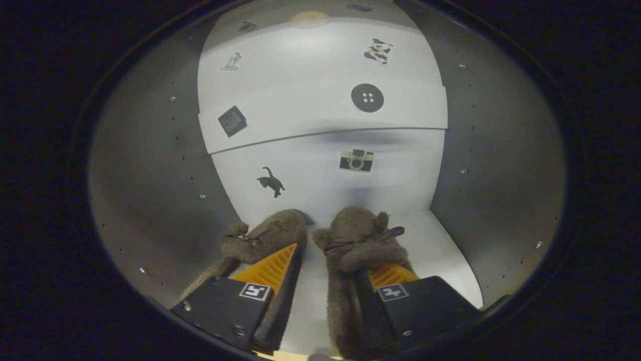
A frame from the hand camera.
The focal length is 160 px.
Q1. between the point at (308, 303) and the point at (297, 155) which is further from camera
A1. The point at (297, 155) is the more distant one.

Q2. From the camera, how far is the white back wall at (320, 171)? (in inches) No need to be exact.
A2. 8 inches from the camera.

Q3. Now determine: the point at (462, 204) or the point at (439, 149), which is farther from the camera?
A3. The point at (439, 149).

